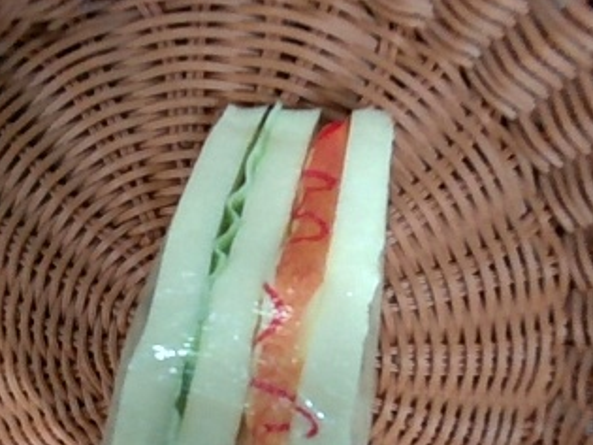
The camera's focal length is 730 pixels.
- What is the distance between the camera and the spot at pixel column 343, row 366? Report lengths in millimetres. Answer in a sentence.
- The estimated depth of the spot at pixel column 343, row 366 from the camera is 157mm.
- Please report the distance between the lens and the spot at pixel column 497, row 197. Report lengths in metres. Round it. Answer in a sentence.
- Relative to the camera, the spot at pixel column 497, row 197 sits at a depth of 0.22m.
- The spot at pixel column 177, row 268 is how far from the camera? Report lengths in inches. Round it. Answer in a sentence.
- The distance between the lens and the spot at pixel column 177, row 268 is 7in.
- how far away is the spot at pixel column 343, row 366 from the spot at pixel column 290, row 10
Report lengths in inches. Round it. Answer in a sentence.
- The actual distance between the spot at pixel column 290, row 10 and the spot at pixel column 343, row 366 is close to 4in.
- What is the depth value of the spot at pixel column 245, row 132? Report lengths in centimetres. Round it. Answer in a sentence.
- The z-distance from the camera to the spot at pixel column 245, row 132 is 20cm.
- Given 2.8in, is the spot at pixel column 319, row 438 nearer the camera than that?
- nope
